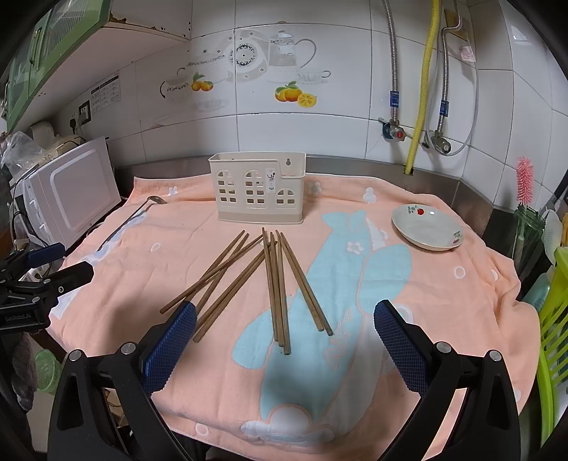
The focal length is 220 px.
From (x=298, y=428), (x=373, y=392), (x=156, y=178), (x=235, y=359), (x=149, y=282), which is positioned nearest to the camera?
(x=298, y=428)

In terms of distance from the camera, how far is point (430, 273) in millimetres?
330

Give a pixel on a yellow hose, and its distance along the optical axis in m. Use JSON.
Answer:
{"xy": [422, 89], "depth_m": 0.333}

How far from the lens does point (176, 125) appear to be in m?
0.50

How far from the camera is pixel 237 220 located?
0.47 m

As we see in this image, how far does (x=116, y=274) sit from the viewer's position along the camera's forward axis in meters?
0.33

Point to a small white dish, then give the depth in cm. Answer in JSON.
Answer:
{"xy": [427, 226], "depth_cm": 44.3}

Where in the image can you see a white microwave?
(71,188)

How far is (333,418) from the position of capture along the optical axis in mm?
168

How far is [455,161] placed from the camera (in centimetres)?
44.8

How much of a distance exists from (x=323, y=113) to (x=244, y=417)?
584 millimetres

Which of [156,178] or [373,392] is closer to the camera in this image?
[373,392]

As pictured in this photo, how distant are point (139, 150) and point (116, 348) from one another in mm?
604

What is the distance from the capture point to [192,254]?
0.39 metres

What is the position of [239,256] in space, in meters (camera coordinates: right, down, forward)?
(-0.078, 0.027, 0.384)

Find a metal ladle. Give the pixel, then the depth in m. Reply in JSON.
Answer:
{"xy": [156, 200], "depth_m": 0.515}

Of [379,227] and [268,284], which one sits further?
[379,227]

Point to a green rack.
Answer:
[553, 336]

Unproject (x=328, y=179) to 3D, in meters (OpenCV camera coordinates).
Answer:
(0.110, -0.153, 0.520)

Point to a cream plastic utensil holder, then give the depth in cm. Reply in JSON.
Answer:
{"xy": [257, 189], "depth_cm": 42.5}

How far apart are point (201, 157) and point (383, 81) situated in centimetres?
50.9

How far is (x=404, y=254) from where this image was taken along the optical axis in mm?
381

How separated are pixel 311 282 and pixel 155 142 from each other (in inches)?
23.59
